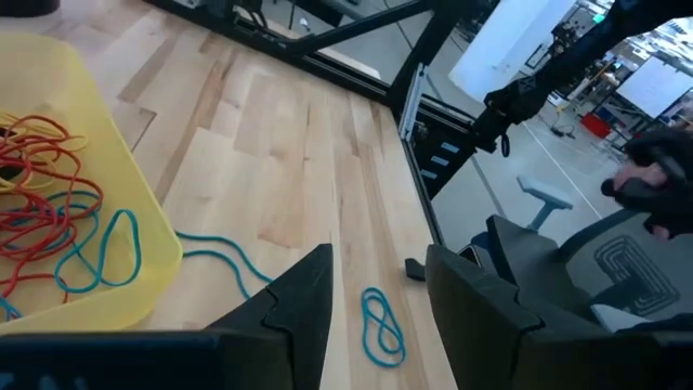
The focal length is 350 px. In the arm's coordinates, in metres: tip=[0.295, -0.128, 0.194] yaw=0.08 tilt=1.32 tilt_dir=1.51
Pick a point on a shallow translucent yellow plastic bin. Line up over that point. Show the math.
Shallow translucent yellow plastic bin: at (47, 82)
Where the gripper would land: below the image
Offset right in the image ≈ -0.240 m
Offset up in the image ≈ 0.243 m
Image right, in the arm's axes = (cos(yaw), sin(yaw)) = (cos(0.08), sin(0.08)) = (0.997, 0.080)
Image up, in the arm's axes = (-sin(yaw), cos(yaw)) = (-0.080, 0.997)
Move = offset right × image right + offset up × image up = -0.240 × (0.997, 0.080) + 0.243 × (-0.080, 0.997) = (-0.259, 0.223) m
New position = tip + move = (0.295, -0.128) + (-0.259, 0.223) = (0.036, 0.095) m
Length of the move = √((-0.259)² + 0.223²) = 0.342 m
Lined up to begin with (within 0.02 m)? 0.342 ≥ 0.02, so no
